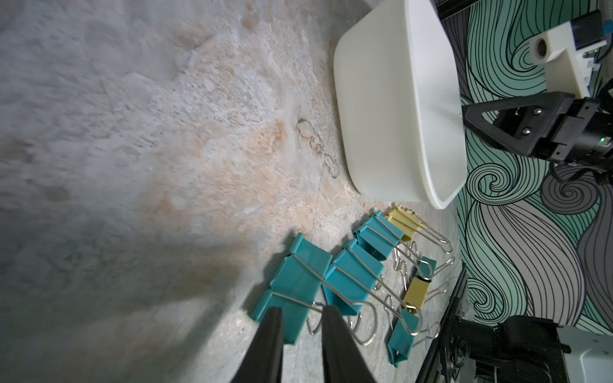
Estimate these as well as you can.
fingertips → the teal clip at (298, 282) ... 1 inch
